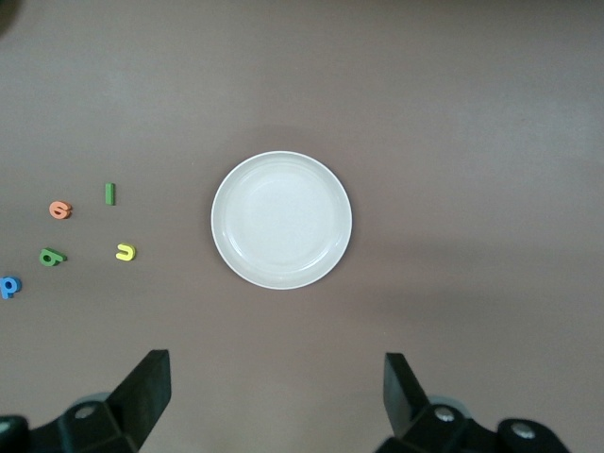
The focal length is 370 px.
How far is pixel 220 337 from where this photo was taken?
57.4 cm

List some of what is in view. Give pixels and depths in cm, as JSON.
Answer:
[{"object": "beige plate", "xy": [282, 218], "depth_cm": 53.5}]

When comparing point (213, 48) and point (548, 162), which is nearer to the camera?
point (213, 48)

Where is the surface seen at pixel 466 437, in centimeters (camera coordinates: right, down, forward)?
(4.4, 5.7, 9.8)

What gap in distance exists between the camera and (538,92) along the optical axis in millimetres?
510

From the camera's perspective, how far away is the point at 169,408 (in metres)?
0.60

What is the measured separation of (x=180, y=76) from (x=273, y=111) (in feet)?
0.45

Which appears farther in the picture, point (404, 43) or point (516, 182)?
point (516, 182)

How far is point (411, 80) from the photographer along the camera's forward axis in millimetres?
506

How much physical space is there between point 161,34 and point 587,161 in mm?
631

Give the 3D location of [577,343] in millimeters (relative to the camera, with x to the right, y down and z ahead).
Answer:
(435, 184, 577)

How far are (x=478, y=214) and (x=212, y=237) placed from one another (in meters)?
0.40

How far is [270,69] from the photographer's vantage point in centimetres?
50.1

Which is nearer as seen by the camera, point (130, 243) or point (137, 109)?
point (137, 109)

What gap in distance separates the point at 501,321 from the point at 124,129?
2.087 ft

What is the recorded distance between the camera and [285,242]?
1.777 ft

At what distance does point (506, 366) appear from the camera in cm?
58.3

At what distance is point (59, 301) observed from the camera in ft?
1.84
